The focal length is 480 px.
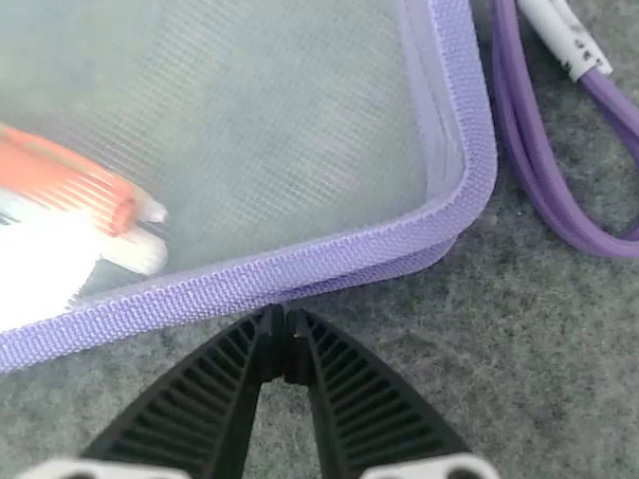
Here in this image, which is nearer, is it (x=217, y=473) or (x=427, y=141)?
(x=217, y=473)

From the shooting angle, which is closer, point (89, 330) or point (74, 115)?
point (89, 330)

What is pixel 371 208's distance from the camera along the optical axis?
143 millimetres

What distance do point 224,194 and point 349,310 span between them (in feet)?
0.167

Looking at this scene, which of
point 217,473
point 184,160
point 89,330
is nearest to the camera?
point 217,473

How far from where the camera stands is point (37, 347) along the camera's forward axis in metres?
0.125

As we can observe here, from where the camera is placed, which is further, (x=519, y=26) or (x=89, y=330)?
(x=519, y=26)

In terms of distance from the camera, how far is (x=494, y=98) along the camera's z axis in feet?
0.483

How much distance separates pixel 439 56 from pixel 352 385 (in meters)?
0.096

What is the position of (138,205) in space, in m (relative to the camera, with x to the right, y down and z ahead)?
(-0.054, -0.010, 0.143)

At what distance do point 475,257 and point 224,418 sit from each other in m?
0.087

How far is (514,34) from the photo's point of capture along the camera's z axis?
0.143 m

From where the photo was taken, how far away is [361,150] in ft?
0.477

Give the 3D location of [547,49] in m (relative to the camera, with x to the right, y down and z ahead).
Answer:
(0.072, -0.060, 0.151)

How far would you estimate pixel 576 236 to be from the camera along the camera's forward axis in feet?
0.457

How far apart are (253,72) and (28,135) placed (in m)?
0.071

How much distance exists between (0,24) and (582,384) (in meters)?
0.208

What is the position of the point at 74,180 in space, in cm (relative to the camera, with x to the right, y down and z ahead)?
(-7.3, -1.8, 14.4)

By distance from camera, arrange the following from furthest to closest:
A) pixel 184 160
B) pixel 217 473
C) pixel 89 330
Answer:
pixel 184 160 → pixel 89 330 → pixel 217 473

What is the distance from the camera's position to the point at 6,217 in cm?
14.2

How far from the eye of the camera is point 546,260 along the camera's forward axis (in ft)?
0.460

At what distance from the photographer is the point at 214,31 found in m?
0.151

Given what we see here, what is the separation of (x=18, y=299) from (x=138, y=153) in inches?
2.13
